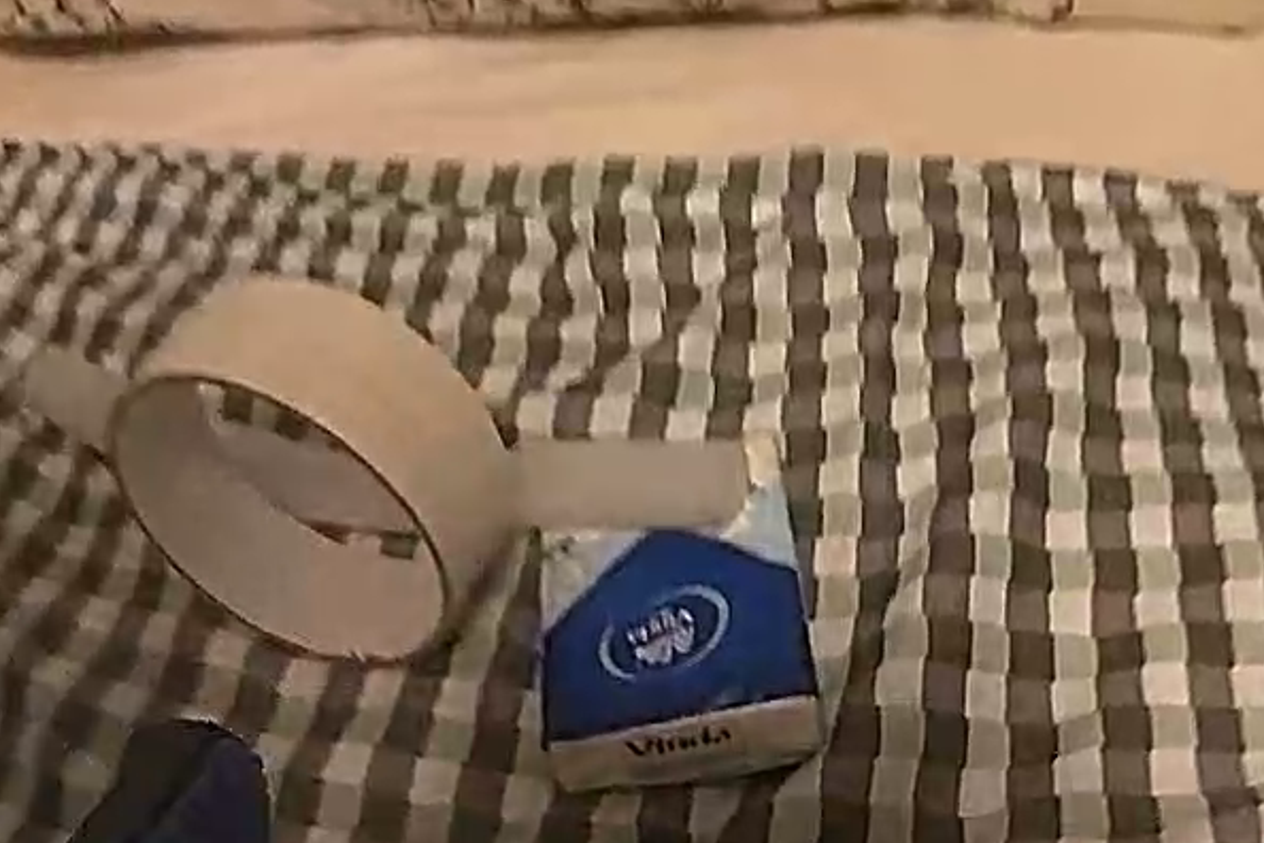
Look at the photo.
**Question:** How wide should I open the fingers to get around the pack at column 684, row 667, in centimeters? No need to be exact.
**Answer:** 5 cm

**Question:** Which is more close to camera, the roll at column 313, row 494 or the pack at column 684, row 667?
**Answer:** the pack

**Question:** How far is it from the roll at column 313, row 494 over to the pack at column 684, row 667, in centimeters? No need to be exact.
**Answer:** 11 cm

